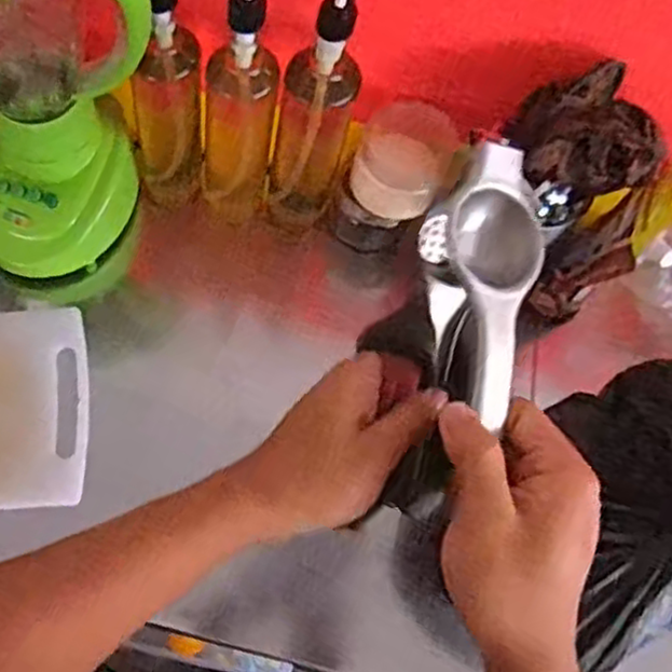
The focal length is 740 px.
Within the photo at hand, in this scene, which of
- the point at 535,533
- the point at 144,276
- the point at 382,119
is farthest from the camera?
the point at 144,276

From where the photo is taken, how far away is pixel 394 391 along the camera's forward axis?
429mm

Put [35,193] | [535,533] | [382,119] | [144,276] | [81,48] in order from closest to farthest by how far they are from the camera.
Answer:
1. [535,533]
2. [81,48]
3. [35,193]
4. [382,119]
5. [144,276]

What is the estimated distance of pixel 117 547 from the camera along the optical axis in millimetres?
378

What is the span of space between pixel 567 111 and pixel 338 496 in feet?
1.380

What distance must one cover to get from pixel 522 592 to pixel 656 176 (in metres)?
0.460

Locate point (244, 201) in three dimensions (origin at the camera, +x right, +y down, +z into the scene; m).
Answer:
(-0.106, -0.152, 0.834)

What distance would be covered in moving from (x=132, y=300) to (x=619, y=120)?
55.8cm

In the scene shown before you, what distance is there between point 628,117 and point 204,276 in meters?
0.482

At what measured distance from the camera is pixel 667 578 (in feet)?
1.966

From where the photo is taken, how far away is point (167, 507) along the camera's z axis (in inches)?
15.25

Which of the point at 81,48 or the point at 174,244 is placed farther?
the point at 174,244

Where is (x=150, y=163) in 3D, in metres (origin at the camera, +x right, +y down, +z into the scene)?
(-0.203, -0.188, 0.786)

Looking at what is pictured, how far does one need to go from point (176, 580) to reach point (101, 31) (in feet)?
1.622

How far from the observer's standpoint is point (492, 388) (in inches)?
15.79

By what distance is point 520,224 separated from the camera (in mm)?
419

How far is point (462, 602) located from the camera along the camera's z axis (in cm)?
37.5

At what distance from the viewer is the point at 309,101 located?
0.684m

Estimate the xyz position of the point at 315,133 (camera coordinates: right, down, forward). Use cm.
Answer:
(-2.3, -19.0, 70.7)

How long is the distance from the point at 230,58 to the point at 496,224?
1.099ft

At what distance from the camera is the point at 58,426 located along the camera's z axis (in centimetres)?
70.4

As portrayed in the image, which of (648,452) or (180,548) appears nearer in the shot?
(180,548)

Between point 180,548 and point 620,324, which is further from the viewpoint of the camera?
point 620,324
